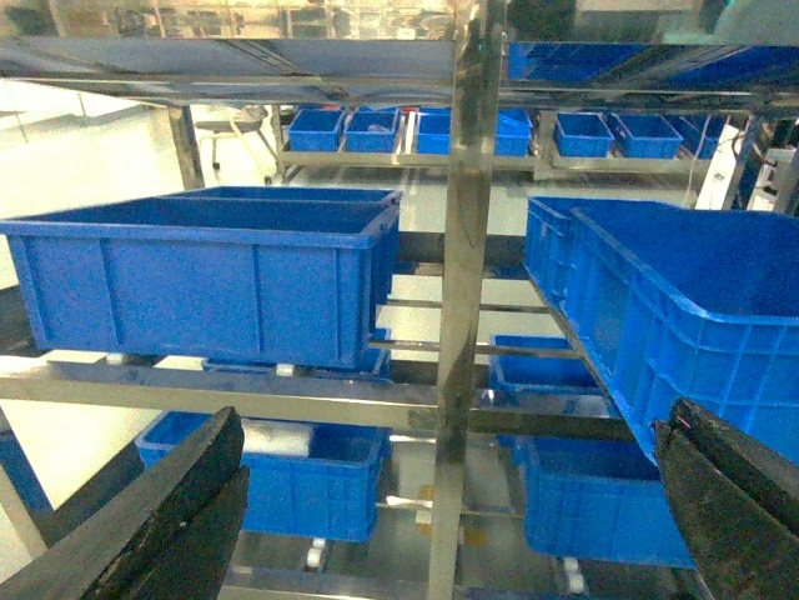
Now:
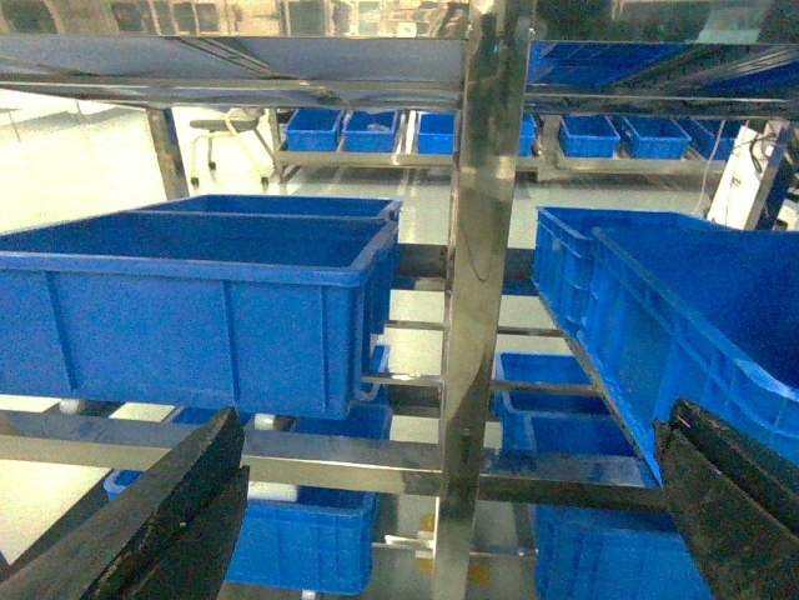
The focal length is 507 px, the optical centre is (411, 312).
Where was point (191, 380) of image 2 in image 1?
[222, 334]
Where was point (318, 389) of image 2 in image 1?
[332, 340]
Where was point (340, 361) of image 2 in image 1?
[350, 316]
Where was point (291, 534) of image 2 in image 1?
[303, 485]
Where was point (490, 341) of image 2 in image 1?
[476, 288]
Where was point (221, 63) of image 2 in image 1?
[252, 61]
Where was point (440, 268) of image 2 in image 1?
[438, 254]
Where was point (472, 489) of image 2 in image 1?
[464, 421]
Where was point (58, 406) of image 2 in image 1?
[105, 359]
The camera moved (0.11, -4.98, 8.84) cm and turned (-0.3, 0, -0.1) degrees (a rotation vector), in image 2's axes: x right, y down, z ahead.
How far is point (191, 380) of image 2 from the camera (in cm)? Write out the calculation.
Same point in image 1: (222, 334)
Lens distortion: small
With the camera's turn undone = (222, 334) rotated by (0.3, 0, 0.1) degrees = (222, 331)
Shift in y = 331 - 380 = -49 px
Pixels from centre = 331 - 312 = 19 px
Depth = (focal length * move down - pixels from centre * move ahead) / shift = (507 * (-4.98) - 19 * 8.84) / (-49) = (-2524.86 - 167.96) / (-49) = -2692.82 / (-49) = 55.0 cm
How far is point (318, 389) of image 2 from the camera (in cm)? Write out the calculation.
Same point in image 1: (332, 340)
Lens distortion: small
With the camera's turn undone = (332, 340) rotated by (0.3, 0, 0.1) degrees = (332, 337)
Shift in y = 337 - 389 = -52 px
Pixels from centre = 337 - 312 = 25 px
Depth = (focal length * move down - pixels from centre * move ahead) / shift = (507 * (-4.98) - 25 * 8.84) / (-52) = (-2524.86 - 221) / (-52) = -2745.86 / (-52) = 52.8 cm
